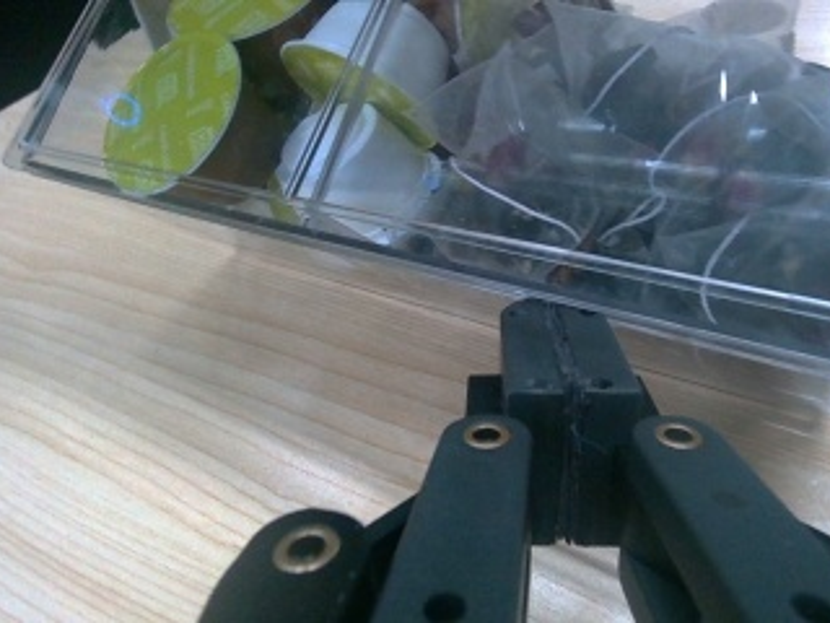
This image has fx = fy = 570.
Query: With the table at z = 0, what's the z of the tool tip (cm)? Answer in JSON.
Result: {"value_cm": 6.7}
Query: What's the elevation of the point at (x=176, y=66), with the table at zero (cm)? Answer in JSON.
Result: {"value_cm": 9.9}
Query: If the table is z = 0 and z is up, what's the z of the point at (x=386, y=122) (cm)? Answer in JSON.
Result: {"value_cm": 7.5}
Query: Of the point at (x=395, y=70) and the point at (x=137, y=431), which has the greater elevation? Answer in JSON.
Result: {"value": "point at (x=395, y=70)"}
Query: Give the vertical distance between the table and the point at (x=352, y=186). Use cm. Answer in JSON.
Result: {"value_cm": 6.9}
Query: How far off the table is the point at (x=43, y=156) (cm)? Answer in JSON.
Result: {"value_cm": 8.1}
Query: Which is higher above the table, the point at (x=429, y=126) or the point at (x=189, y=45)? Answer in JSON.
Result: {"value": "point at (x=189, y=45)"}
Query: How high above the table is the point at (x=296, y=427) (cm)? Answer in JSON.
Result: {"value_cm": 0.0}
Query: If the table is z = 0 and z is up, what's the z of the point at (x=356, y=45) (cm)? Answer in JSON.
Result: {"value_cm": 9.5}
